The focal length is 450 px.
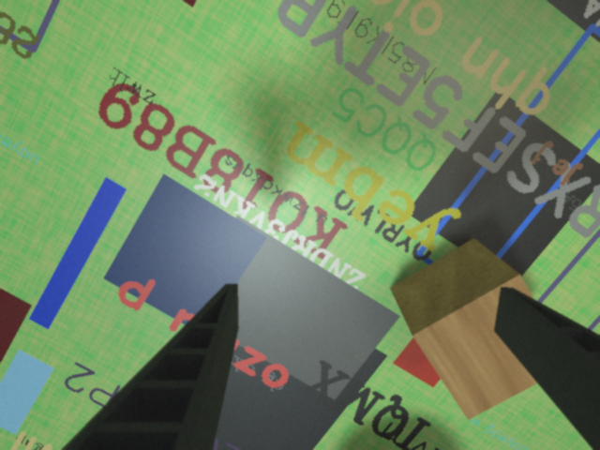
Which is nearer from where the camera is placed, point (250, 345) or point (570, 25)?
point (570, 25)

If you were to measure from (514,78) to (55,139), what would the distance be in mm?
190

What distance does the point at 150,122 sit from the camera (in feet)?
0.61

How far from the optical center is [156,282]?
205 millimetres

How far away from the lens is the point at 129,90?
0.18m

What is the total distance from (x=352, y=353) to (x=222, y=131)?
0.389 ft

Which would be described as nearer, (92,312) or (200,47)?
(200,47)

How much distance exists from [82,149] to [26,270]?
6.3 cm

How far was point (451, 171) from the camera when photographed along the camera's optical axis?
191 millimetres

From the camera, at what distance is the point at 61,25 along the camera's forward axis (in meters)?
0.18

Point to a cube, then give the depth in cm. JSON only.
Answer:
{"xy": [464, 325], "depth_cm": 16.2}

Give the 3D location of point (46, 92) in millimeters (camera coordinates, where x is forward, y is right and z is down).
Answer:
(183, -103, -54)

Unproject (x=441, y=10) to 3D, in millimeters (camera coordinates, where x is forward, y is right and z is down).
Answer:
(174, 55, -83)

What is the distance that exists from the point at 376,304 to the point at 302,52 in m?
0.11

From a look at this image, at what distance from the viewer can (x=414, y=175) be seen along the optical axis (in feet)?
0.63

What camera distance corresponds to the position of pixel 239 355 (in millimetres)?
215

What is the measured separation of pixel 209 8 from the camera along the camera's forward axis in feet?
0.57
